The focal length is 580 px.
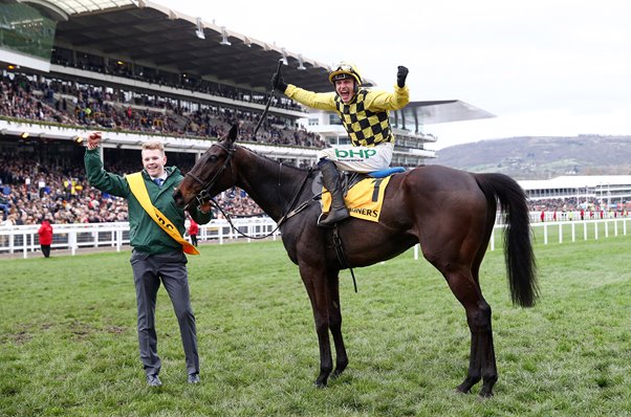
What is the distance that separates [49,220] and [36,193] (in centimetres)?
437

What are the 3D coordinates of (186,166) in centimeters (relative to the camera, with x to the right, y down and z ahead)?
(-802, -263, 3600)

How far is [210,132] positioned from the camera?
36094mm

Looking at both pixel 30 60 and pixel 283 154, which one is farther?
pixel 283 154

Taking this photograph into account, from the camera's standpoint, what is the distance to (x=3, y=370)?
186 inches

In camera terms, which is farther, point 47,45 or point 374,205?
point 47,45

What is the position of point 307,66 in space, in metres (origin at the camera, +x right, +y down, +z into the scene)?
(-0.50, -9.09, 37.19)

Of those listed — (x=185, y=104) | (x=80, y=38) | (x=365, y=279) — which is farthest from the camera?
(x=185, y=104)

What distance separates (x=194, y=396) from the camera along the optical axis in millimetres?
3992

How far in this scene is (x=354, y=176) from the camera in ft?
14.7

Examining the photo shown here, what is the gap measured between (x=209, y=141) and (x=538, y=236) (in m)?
19.6

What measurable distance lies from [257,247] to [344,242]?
14.3 meters

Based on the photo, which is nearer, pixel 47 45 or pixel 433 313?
pixel 433 313

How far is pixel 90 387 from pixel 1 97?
2470 cm

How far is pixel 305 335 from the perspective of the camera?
5801 millimetres

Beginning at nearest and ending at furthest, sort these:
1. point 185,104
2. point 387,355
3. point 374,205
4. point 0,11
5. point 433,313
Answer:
point 374,205, point 387,355, point 433,313, point 0,11, point 185,104

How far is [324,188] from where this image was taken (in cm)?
443

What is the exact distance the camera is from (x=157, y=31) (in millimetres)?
29968

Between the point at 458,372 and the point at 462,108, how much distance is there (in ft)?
199

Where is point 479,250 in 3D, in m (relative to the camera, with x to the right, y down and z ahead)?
(1.19, 0.31, 4.21)

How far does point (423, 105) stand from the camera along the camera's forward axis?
5903 cm

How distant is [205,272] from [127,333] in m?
5.50

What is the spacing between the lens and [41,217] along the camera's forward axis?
1953 cm
